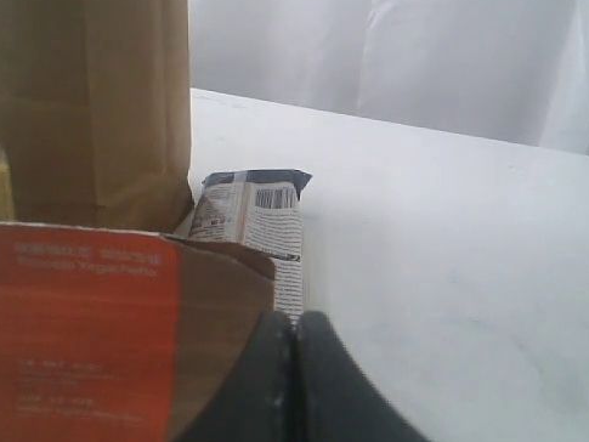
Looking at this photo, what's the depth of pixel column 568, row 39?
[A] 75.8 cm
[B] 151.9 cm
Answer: [A] 75.8 cm
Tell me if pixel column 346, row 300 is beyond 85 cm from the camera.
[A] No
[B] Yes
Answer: [A] No
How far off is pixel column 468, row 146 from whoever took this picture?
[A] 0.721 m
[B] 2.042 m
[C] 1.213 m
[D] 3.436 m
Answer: [A] 0.721 m
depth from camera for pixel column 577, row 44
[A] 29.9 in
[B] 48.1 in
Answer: [A] 29.9 in
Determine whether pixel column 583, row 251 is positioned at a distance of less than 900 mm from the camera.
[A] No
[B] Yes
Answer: [B] Yes
